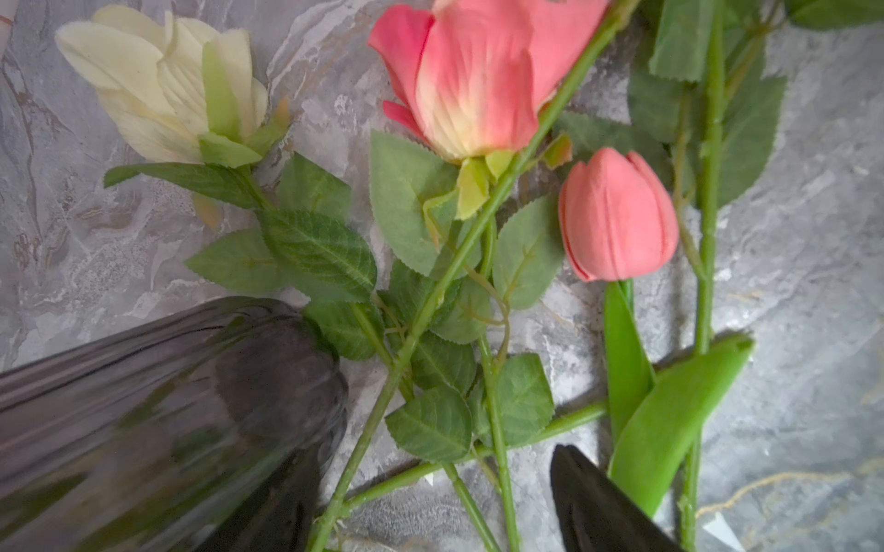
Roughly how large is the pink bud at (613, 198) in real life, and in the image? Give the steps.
True size: about 4.1 cm
Edge pixels: (603, 148), (630, 277)
Size in pixels = sqrt((630 - 603)^2 + (277 - 148)^2) = 132 px
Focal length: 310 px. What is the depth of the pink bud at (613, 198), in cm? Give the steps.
Depth = focal length * true size / size in pixels = 310 * 4.1 / 132 = 9.6 cm
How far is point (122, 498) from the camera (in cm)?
7.4
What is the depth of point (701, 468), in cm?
13.2
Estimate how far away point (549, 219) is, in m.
0.131
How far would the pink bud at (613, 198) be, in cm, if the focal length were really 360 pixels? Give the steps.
Depth = focal length * true size / size in pixels = 360 * 4.1 / 132 = 11.2 cm
